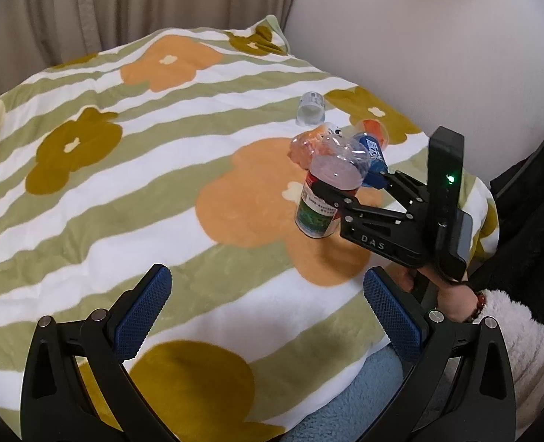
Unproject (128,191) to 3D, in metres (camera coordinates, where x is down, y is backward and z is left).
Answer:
(-0.043, -0.297, 0.219)

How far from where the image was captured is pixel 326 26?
0.679m

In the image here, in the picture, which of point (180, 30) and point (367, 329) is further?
point (180, 30)

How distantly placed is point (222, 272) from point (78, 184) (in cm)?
30.1

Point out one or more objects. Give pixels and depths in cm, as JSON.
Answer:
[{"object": "blanket", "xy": [120, 183], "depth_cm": 30.1}, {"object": "cup", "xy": [316, 213], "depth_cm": 26.3}]

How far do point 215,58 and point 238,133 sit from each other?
35.0 cm

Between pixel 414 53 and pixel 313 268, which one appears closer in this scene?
pixel 313 268

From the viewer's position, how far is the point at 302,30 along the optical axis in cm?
77.8

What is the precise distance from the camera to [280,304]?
24.4 centimetres

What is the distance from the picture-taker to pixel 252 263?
0.881 ft

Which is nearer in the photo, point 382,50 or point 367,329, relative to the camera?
point 367,329

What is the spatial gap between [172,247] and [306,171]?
0.785 ft

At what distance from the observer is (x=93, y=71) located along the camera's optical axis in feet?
1.408

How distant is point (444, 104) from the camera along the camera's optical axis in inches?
20.06

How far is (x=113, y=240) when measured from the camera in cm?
25.1

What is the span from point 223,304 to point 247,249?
7.6 cm

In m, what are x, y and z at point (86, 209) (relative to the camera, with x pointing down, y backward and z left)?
(-0.013, -0.265, 0.281)

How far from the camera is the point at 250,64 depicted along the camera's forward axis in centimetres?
55.6
